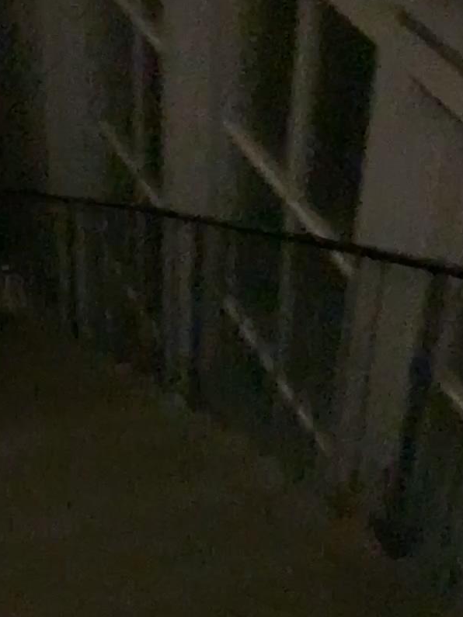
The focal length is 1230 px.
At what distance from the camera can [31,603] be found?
311 cm

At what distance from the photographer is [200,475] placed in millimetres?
4102

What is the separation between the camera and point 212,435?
4.59 m

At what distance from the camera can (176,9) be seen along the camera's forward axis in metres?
4.92

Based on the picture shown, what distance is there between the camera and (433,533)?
10.1 feet

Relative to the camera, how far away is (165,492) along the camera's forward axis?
394 centimetres

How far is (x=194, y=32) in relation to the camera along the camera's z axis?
191 inches

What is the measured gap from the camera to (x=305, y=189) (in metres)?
4.37
